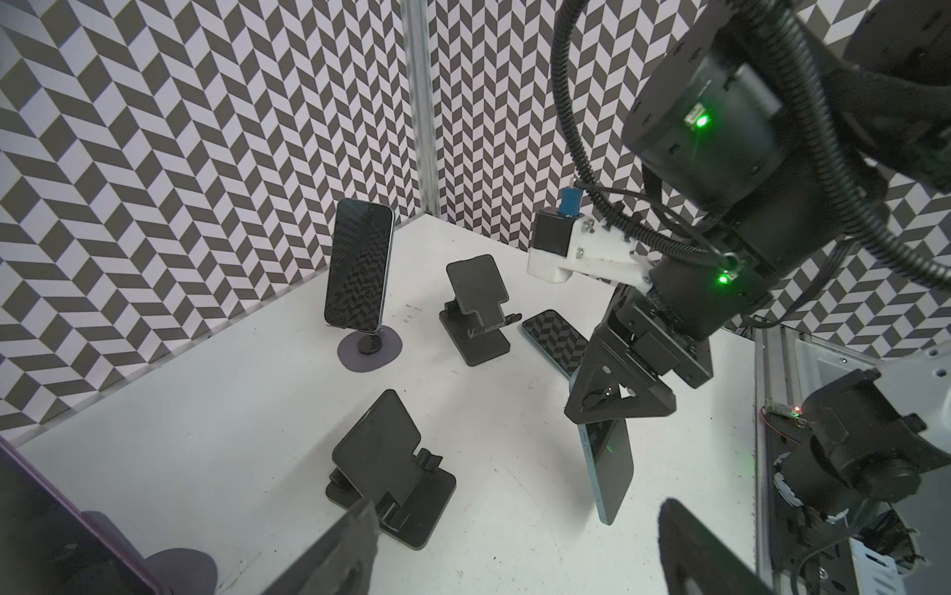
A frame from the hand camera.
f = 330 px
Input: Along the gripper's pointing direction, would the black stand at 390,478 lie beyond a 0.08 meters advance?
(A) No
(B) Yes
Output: B
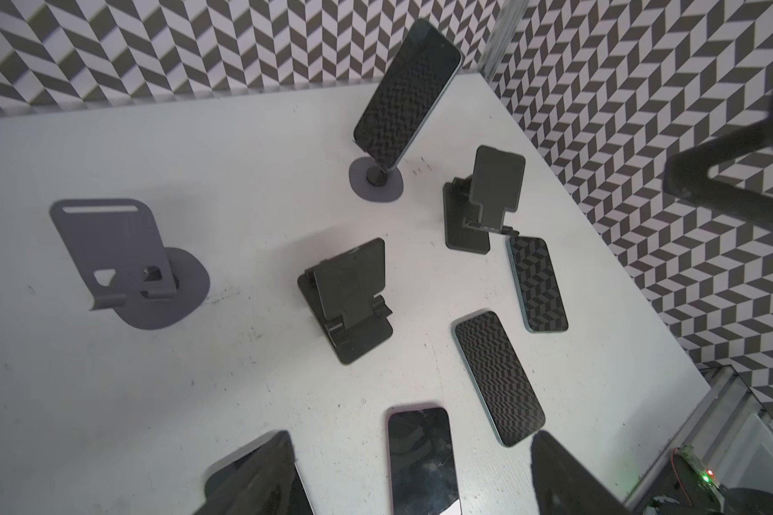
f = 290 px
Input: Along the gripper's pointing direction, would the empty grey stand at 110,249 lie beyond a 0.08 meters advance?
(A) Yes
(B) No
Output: A
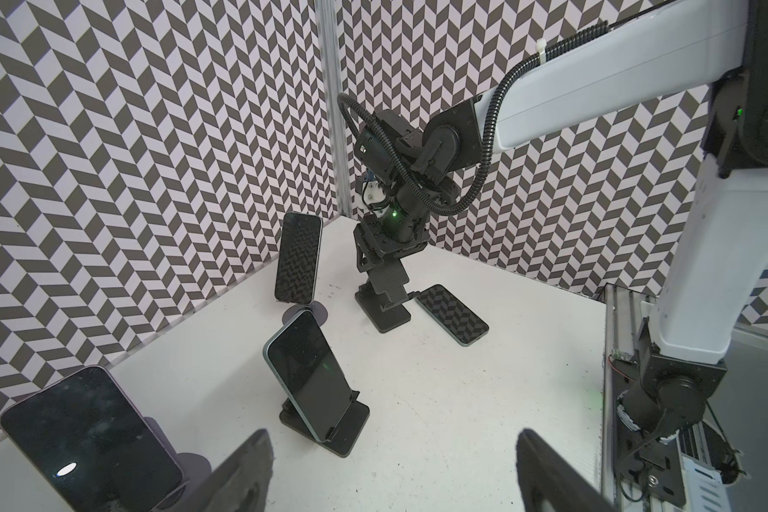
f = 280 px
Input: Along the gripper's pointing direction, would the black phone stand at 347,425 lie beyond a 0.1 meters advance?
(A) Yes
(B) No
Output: A
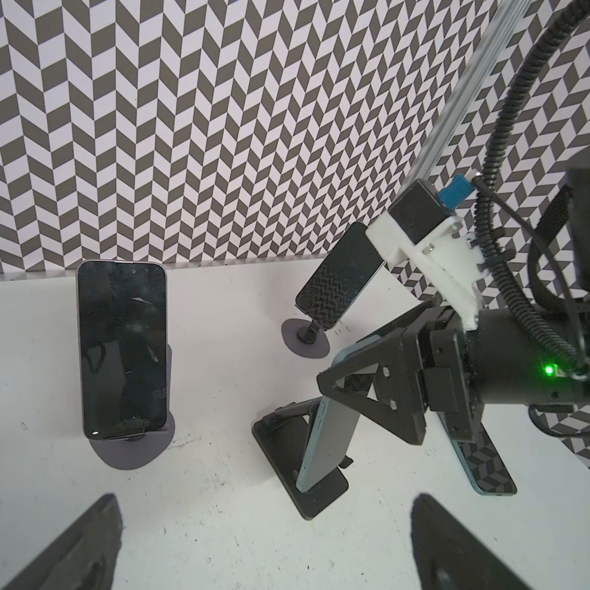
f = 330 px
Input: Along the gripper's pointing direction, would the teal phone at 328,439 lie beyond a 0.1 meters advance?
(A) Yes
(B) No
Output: A
